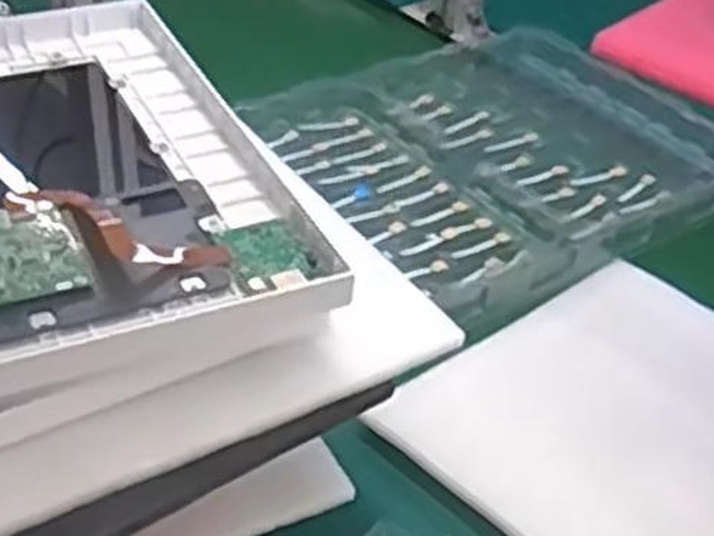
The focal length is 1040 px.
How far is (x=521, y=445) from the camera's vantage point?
0.653 m

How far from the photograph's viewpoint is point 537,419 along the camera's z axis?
676mm

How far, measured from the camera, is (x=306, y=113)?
0.929 m

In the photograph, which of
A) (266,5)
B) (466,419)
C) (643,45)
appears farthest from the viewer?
(266,5)

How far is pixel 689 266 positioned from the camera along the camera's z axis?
84.5 centimetres

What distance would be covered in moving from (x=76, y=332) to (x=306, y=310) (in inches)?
4.08

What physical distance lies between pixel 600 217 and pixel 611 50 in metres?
0.282

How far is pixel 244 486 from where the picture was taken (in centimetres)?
50.8

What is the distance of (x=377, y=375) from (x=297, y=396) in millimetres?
42

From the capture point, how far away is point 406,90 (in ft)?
3.183

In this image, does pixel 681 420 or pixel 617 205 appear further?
pixel 617 205

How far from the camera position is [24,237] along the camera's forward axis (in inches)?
18.91

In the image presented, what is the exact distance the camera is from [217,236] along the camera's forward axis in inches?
19.97

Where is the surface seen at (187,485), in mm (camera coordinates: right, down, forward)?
(-75, 97, 458)

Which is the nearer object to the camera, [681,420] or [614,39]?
[681,420]

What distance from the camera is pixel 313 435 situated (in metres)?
0.501

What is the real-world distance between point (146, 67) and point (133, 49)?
32 mm

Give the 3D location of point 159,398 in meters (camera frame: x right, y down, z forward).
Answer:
(-0.088, 0.058, 0.457)

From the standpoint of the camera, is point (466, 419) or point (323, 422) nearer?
point (323, 422)

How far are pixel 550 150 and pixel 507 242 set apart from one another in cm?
15.3

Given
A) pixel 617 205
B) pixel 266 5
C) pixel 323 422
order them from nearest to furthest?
pixel 323 422 → pixel 617 205 → pixel 266 5

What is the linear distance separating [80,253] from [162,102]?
15.0 cm

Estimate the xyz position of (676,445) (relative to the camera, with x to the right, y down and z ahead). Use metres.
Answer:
(0.206, 0.115, 0.682)
